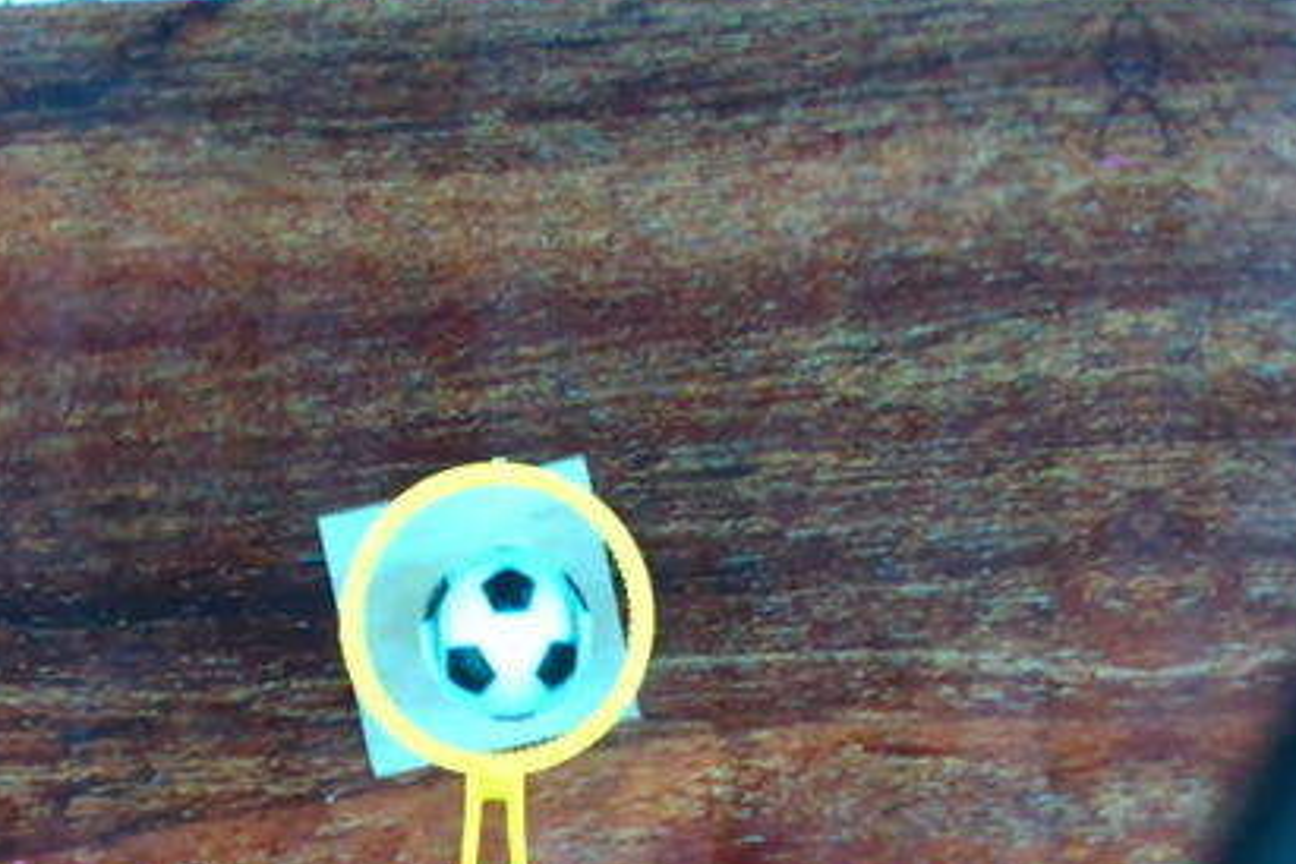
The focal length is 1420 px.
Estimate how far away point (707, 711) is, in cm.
37.2
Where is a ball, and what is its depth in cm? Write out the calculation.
Location: (506, 629)
Edges: (446, 692), (566, 571)
Apparent size = √((566 - 446)² + (692 - 571)²) = 170 px
True size ≈ 3.4 cm
Distance from the camera = focal length · true size / apparent size = 1420 · 3.4 / 170 = 28.4 cm
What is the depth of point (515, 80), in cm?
36.9
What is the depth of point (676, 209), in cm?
37.0
